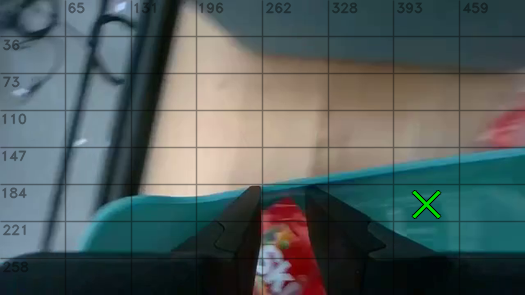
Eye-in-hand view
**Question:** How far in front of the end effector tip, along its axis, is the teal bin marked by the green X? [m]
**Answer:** Roughly 0.019 metres.

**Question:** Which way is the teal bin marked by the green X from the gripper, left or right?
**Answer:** Right.

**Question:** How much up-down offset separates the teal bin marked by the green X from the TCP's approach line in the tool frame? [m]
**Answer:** 0.015 metres down.

